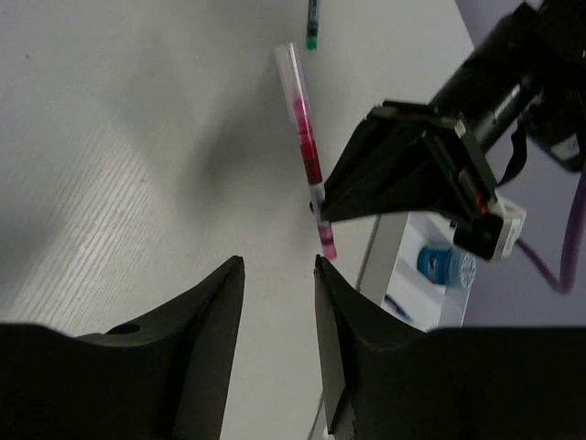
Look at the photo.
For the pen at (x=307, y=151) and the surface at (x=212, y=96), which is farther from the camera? the surface at (x=212, y=96)
